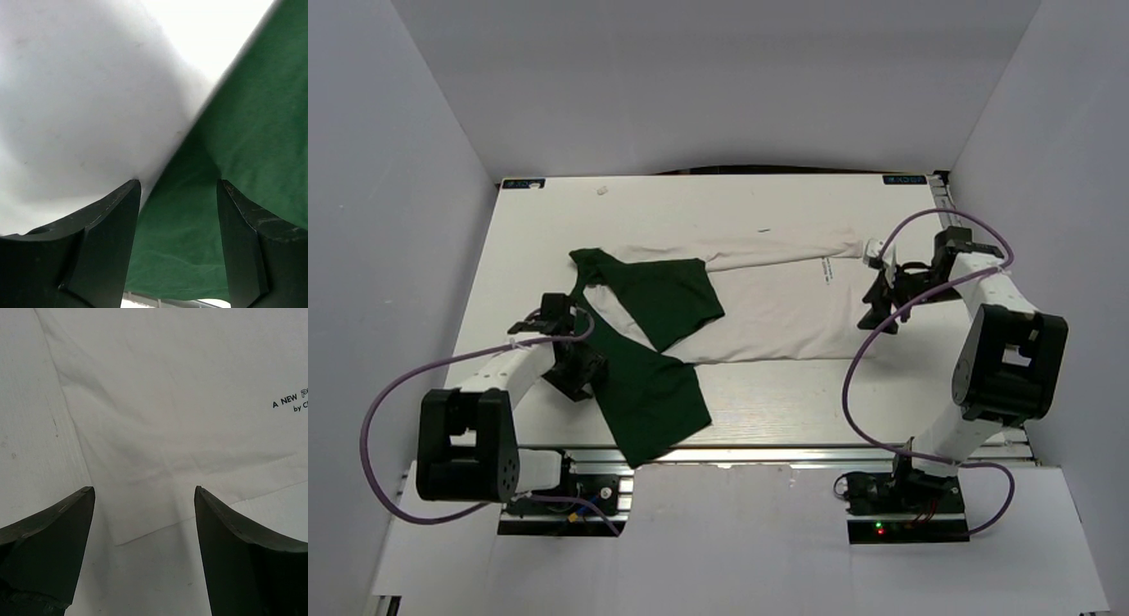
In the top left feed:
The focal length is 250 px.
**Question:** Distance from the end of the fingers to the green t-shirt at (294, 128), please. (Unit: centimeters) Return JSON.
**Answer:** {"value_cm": 7.3}

